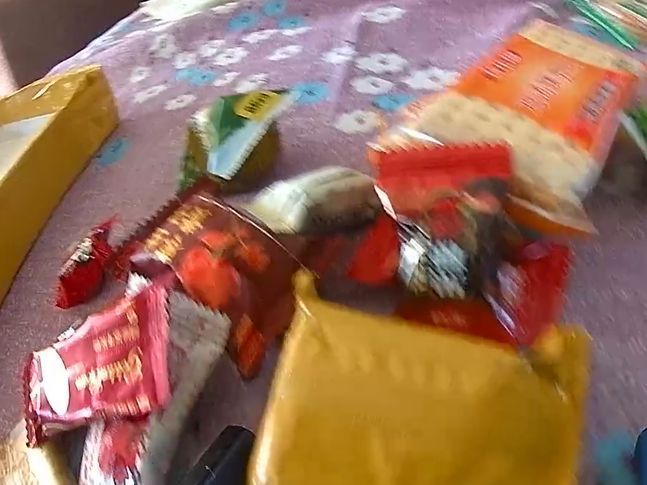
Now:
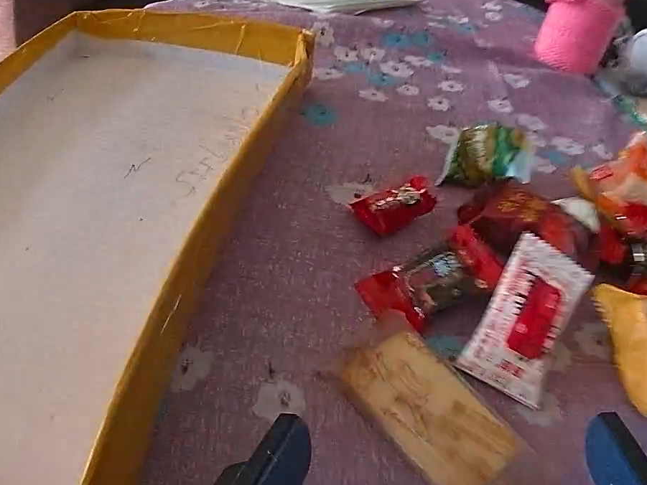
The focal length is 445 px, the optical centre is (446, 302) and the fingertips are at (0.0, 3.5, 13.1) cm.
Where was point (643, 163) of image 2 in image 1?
[494, 71]
